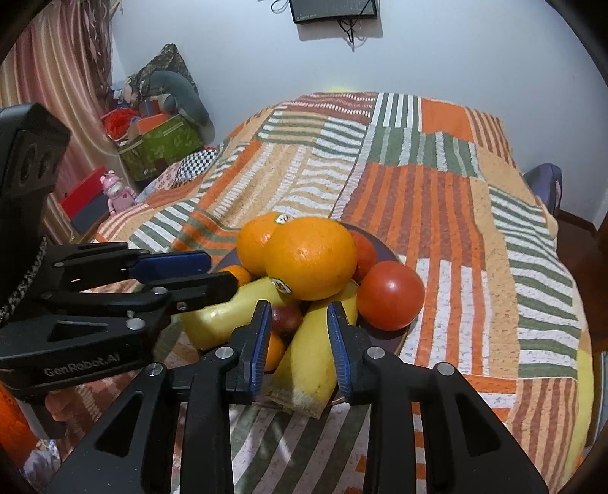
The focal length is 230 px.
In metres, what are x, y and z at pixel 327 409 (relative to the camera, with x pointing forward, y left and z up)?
(0.132, -0.020, -0.107)

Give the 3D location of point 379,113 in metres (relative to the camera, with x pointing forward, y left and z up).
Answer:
(0.403, -0.171, 0.288)

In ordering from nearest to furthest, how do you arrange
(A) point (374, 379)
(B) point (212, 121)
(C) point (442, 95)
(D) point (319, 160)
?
(A) point (374, 379), (D) point (319, 160), (C) point (442, 95), (B) point (212, 121)

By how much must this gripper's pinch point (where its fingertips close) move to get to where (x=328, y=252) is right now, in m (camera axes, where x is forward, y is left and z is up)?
(0.010, -0.017, 0.036)

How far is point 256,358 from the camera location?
0.255 ft

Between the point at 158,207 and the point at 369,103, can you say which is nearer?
the point at 158,207

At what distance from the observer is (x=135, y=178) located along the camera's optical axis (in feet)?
4.248

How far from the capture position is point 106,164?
1125mm

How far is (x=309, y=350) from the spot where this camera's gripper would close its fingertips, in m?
0.023

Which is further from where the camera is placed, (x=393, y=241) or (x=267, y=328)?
(x=393, y=241)

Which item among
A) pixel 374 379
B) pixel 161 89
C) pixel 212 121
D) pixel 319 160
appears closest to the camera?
pixel 374 379

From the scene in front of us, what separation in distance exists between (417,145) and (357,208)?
0.193 m

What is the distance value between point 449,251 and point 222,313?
21.7 cm

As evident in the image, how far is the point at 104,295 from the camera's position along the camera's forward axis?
75mm

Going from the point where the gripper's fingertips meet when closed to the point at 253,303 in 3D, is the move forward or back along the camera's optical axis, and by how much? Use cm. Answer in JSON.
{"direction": "forward", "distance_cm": 4.4}

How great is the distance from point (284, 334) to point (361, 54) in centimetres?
123.1

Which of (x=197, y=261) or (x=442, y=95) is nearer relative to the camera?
(x=197, y=261)

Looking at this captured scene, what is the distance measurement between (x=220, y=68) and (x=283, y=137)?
1178 mm

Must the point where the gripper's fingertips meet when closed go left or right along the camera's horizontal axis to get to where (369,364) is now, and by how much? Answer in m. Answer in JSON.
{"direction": "right", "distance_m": 0.024}

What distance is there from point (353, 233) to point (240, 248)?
101 millimetres

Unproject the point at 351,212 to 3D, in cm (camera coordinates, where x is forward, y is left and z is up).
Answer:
(27.9, -6.6, 4.8)

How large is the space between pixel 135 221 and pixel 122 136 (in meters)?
1.362

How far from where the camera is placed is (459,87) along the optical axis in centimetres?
71.0

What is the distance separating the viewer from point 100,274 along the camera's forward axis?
0.353 feet

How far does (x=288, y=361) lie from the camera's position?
5.11 inches

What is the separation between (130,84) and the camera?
993 millimetres

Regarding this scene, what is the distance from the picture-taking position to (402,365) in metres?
0.069
